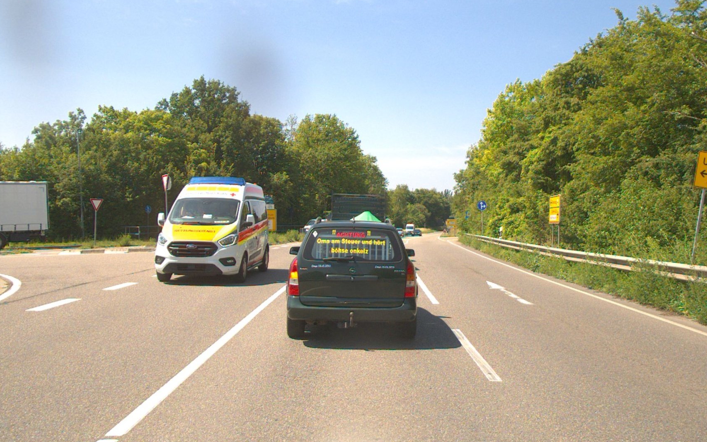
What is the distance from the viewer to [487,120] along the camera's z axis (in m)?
53.3

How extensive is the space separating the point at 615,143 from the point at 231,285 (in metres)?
14.0

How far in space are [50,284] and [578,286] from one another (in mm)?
12056

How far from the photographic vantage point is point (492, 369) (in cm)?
685

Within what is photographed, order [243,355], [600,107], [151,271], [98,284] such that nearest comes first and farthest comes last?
[243,355] < [98,284] < [151,271] < [600,107]

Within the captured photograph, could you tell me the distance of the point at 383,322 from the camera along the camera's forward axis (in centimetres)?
799

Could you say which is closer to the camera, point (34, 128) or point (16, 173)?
point (16, 173)

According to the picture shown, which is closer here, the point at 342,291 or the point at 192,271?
the point at 342,291

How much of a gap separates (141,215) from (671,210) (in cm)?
4543

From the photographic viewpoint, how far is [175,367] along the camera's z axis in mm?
6805

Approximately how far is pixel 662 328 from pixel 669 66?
13.9 m

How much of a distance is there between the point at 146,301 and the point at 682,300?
366 inches

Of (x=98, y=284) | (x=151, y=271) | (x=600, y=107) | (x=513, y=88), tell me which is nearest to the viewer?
(x=98, y=284)

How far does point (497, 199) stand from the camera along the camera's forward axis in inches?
1775

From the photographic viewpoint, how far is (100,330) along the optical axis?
8942 millimetres

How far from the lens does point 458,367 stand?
6.88 metres

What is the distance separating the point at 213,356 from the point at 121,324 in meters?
2.53

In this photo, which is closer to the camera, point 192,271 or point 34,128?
point 192,271

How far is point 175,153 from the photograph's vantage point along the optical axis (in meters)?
63.6

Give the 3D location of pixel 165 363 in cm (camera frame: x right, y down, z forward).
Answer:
(-194, 140, 698)

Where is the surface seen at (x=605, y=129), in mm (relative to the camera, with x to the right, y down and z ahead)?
(8417, -2915, 22054)

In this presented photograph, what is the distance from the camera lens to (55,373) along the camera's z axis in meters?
6.55

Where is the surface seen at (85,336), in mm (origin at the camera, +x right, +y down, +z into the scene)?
(-3339, 1371, 8492)
